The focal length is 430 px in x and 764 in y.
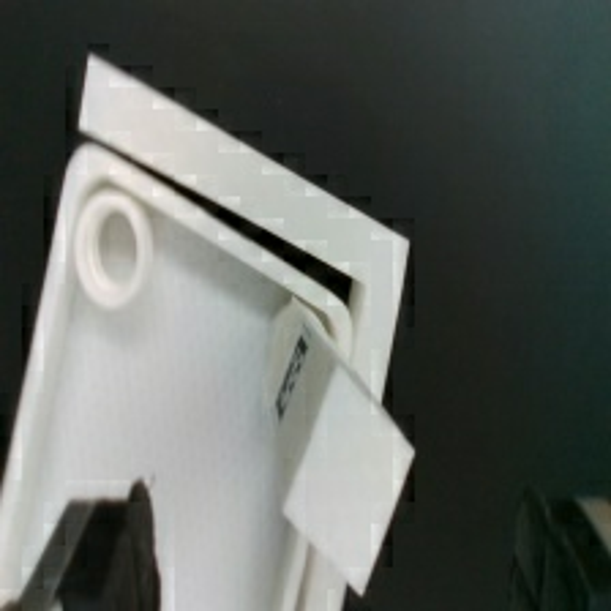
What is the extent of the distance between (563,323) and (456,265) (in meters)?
0.080

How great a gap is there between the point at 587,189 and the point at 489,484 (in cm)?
12.7

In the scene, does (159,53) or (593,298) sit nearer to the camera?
(159,53)

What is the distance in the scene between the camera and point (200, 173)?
0.716 feet

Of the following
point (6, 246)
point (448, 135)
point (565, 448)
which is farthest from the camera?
point (565, 448)

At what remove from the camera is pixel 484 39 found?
0.267 m

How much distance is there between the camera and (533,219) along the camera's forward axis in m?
0.280

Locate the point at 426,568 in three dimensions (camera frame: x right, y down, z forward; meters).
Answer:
(0.076, 0.099, 0.282)

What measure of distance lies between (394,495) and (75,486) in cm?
19.3

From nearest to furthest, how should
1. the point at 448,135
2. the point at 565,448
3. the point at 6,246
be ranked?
the point at 6,246, the point at 448,135, the point at 565,448

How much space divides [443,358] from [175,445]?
16.7cm

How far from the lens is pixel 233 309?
0.250m

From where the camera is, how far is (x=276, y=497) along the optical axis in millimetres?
261

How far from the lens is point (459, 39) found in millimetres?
265

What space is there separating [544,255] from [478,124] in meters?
0.067

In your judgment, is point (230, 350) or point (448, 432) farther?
point (448, 432)

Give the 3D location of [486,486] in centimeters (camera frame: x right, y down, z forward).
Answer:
(11.7, 6.9, 28.6)

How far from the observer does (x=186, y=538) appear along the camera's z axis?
0.254m

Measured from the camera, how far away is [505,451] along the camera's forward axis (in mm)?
287

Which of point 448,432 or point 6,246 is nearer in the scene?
point 6,246

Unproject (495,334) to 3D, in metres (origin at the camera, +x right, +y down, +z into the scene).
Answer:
(0.120, 0.012, 0.280)

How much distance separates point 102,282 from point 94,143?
4.6cm

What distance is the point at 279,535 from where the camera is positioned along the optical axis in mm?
263
